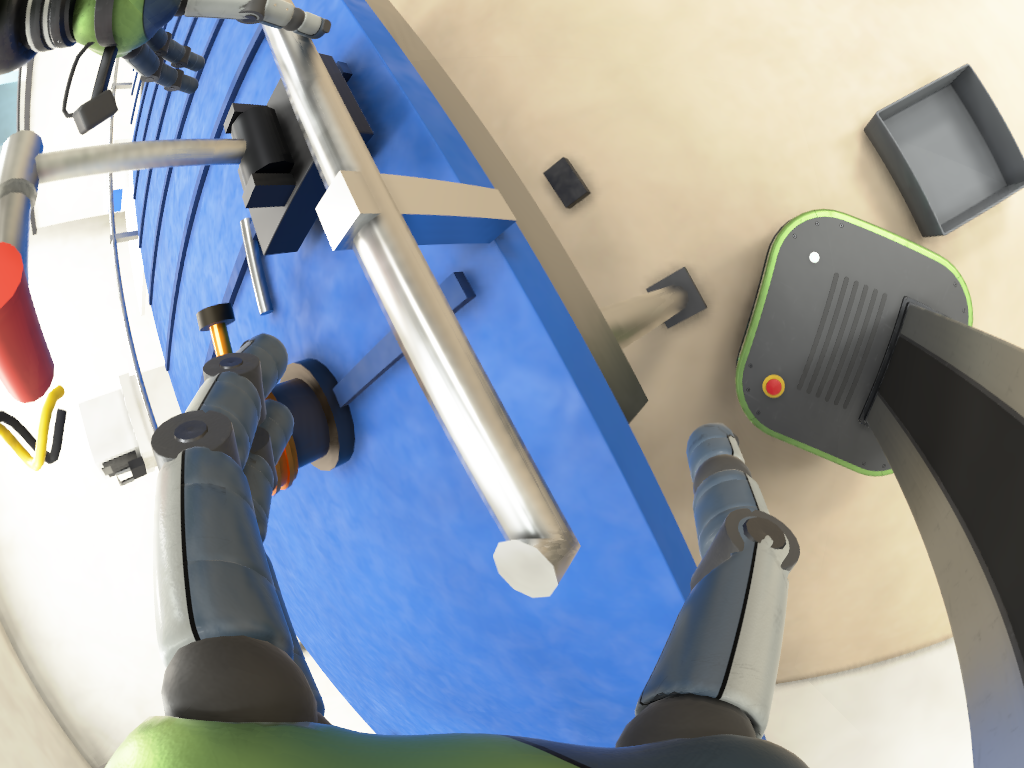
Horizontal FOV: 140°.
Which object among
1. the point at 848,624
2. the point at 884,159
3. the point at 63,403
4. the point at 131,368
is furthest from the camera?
the point at 131,368

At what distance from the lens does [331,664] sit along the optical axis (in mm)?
1027

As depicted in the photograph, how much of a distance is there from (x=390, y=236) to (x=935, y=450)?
2.063ft

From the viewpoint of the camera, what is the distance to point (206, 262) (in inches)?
26.56

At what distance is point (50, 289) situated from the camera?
2.72 meters

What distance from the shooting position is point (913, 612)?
2.502ft

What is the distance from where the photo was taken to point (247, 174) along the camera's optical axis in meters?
0.30

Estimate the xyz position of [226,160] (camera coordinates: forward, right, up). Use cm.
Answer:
(28.7, -26.7, 20.9)

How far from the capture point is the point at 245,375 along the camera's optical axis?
0.09 meters

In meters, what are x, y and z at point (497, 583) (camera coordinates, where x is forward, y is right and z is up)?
(0.418, -0.016, -0.217)

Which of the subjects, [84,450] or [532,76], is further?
[84,450]

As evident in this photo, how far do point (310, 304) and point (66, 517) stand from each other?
16.031 ft

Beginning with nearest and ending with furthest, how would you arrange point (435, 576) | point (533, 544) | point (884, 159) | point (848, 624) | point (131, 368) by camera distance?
point (533, 544) < point (435, 576) < point (884, 159) < point (848, 624) < point (131, 368)

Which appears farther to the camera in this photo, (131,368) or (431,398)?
(131,368)

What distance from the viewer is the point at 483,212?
26.0 cm

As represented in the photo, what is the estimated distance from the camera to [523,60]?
1.03 metres

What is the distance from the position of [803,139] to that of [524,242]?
92.3 cm

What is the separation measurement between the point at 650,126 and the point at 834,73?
1.765 ft

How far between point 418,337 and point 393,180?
0.312 ft

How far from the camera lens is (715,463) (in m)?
0.11

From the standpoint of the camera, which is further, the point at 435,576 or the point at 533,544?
the point at 435,576

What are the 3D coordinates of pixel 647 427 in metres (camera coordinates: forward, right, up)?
(1.176, 0.397, -0.127)

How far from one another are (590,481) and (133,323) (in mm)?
5759
